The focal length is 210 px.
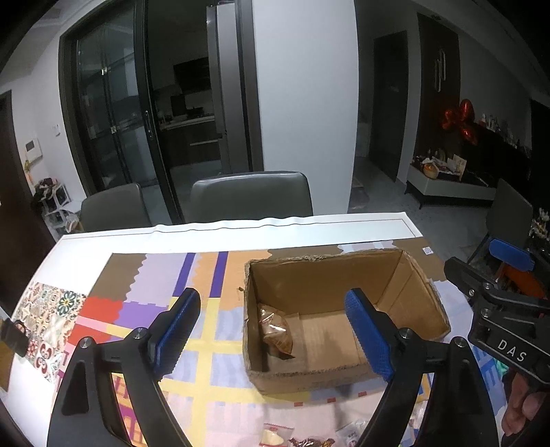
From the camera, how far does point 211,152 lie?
119.55 inches

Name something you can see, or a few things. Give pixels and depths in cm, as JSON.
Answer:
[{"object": "gold-brown snack packet", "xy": [276, 331], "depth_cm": 28.3}, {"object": "open cardboard box", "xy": [343, 275], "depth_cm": 29.1}, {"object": "colourful mat", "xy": [193, 275], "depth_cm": 45.6}, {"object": "white table", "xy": [103, 244], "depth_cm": 56.6}]

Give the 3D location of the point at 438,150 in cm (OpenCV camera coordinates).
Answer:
(196.3, -98.9, 177.8)

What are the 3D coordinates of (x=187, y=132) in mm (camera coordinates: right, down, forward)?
(-1320, -1574, 2822)

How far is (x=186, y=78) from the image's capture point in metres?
2.462

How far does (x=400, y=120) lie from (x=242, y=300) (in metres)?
2.816

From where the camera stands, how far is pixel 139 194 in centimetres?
67.6

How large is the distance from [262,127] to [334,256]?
1.082 m

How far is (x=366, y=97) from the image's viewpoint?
8.511 ft

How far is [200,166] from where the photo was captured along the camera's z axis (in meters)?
3.042

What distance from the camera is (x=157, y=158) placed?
4.201 ft

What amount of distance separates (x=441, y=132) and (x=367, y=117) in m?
1.410

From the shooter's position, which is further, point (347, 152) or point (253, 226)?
point (347, 152)

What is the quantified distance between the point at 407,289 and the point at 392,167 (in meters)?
2.817

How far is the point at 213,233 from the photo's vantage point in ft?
1.890

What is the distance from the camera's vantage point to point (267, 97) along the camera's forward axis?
1.009 meters

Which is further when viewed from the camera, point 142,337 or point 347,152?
point 347,152

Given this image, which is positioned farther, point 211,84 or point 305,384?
point 211,84
